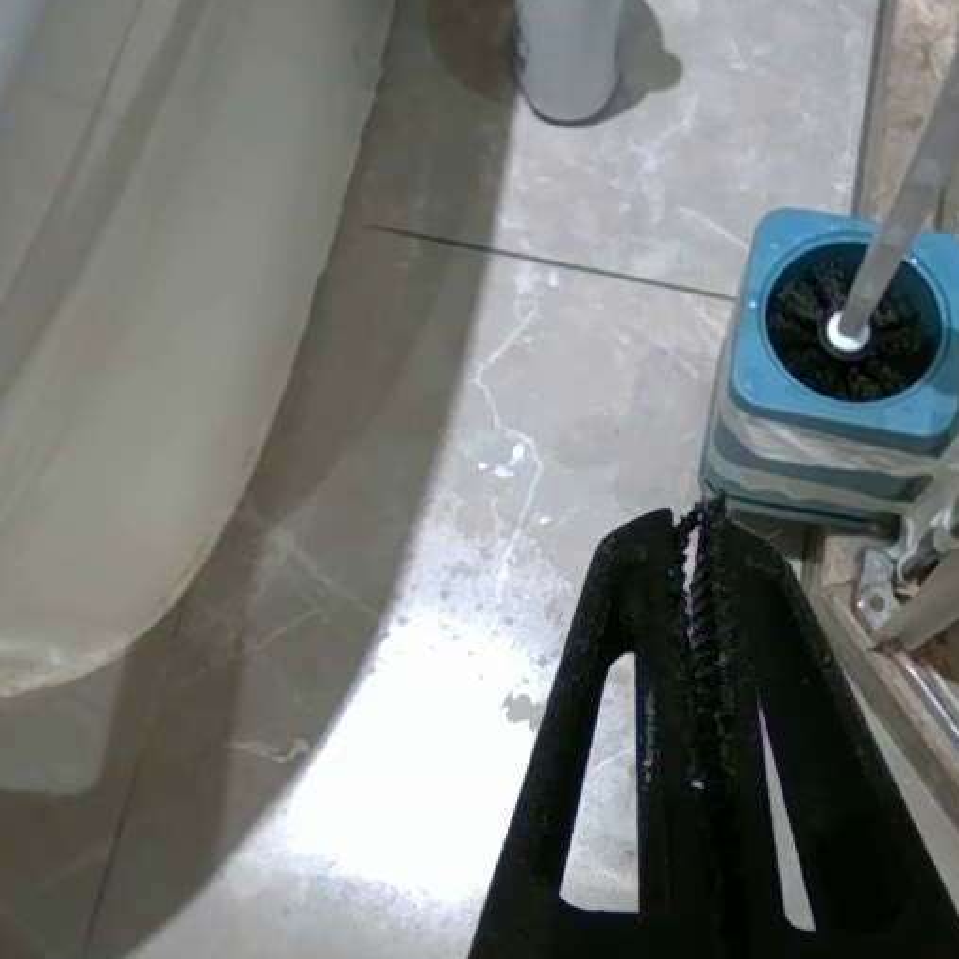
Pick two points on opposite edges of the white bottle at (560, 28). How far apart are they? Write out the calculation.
True size: about 5.5 cm
Endpoints: (518, 28), (620, 28)
Size in pixels = 620 - 518 = 102 px
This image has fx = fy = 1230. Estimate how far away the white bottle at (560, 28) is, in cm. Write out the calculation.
Depth = focal length * true size / size in pixels = 1230 * 5.5 / 102 = 66.3 cm
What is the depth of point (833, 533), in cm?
63.0
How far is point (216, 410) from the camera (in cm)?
62.3
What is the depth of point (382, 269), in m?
0.705
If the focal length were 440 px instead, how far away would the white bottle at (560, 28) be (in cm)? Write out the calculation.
Depth = focal length * true size / size in pixels = 440 * 5.5 / 102 = 23.7 cm
